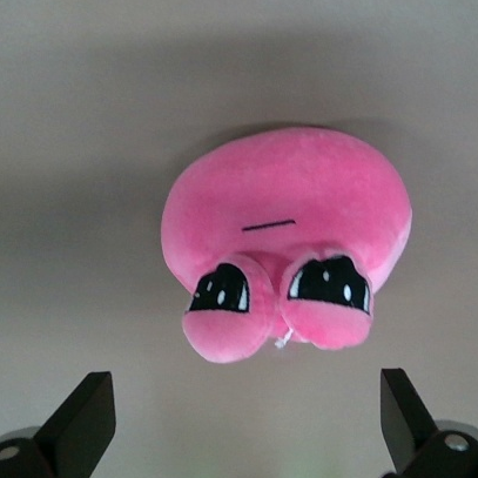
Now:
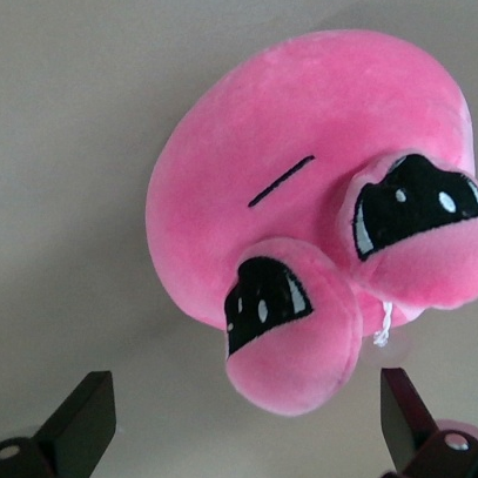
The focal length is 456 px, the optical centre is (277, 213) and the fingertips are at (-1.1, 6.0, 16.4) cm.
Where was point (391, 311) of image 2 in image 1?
[292, 332]
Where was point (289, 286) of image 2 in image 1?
[242, 292]
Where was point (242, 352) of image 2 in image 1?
[197, 313]
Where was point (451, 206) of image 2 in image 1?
[348, 295]
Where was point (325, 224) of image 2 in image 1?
[280, 266]
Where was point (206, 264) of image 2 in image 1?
[198, 247]
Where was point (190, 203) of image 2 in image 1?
[208, 207]
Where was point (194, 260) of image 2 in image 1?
[192, 241]
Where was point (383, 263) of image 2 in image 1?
[297, 307]
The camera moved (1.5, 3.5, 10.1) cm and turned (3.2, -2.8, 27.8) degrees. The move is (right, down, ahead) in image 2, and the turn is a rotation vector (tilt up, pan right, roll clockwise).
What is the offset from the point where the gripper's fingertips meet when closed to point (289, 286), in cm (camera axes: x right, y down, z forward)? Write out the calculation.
Same point in image 1: (242, 292)
Lens distortion: small
Corrected for the turn = (242, 292) rotated by (-3.2, 2.8, -27.8) degrees = (311, 319)
Shift in y = 319 − 286 = 33 px
Pixels from centre = 319 − 213 = 106 px
Depth = (focal length × move down − pixels from centre × move ahead) / shift = (456 × 3.5 − 106 × 10.1) / 33 = (1596 − 1070.6) / 33 = 525.4 / 33 = 15.9 cm
Right of the camera = (x − centre x) × depth / focal length = (289 − 277) × 15.9 / 456 = 0.4 cm
Down from the camera = (y − centre y) × depth / focal length = (286 − 213) × 15.9 / 456 = 2.5 cm
From the fingertips = (right, down, depth) − fingertips = (0.4, 2.5, 15.9) − (-1.1, 6.0, 16.4) = (1.5, -3.5, -0.5) cm
Between the fingers? no
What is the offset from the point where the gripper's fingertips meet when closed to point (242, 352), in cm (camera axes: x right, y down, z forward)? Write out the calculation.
Same point in image 1: (197, 313)
Lens distortion: small
Corrected for the turn = (197, 313) rotated by (-3.2, 2.8, -27.8) degrees = (280, 359)
Shift in x = 280 − 242 = 38 px
Pixels from centre = 280 − 277 = 3 px
Depth = (focal length × move right − pixels from centre × move ahead) / shift = (456 × 1.5 − 3 × 10.1) / 38 = (684 − 30.3) / 38 = 653.7 / 38 = 17.2 cm
Right of the camera = (x − centre x) × depth / focal length = (242 − 277) × 17.2 / 456 = -1.3 cm
Down from the camera = (y − centre y) × depth / focal length = (352 − 213) × 17.2 / 456 = 5.2 cm
From the fingertips = (right, down, depth) − fingertips = (-1.3, 5.2, 17.2) − (-1.1, 6.0, 16.4) = (-0.2, -0.8, 0.8) cm
Between the fingers? maybe
